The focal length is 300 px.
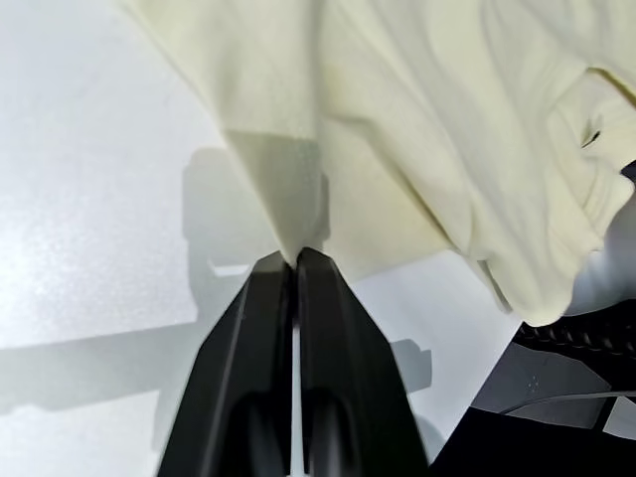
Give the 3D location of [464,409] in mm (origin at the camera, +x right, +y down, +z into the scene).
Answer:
(77, 83, 158)

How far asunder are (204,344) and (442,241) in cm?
11.8

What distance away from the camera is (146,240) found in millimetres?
90

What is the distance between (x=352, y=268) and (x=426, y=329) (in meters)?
0.06

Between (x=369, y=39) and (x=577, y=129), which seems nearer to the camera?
(x=369, y=39)

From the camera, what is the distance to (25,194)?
0.255ft

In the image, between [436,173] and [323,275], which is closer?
[323,275]

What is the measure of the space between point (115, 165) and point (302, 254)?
59mm

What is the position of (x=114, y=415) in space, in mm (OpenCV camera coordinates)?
(-58, 47, 87)

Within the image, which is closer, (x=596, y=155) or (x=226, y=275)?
(x=226, y=275)

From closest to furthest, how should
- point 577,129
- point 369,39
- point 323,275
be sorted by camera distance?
point 323,275
point 369,39
point 577,129

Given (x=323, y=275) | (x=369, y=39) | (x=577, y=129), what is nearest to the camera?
(x=323, y=275)

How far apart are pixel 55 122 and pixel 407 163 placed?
0.11m

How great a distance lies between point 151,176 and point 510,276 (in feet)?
0.54

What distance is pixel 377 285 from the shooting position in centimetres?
12.8

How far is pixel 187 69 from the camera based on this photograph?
87mm

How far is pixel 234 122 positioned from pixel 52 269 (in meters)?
0.06

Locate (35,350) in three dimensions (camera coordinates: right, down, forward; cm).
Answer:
(-7.5, 2.6, 7.9)

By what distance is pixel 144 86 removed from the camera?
87mm

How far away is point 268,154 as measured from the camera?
3.67 inches

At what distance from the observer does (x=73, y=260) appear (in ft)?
0.27

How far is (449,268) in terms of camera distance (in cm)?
14.9

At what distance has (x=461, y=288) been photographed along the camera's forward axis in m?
0.15
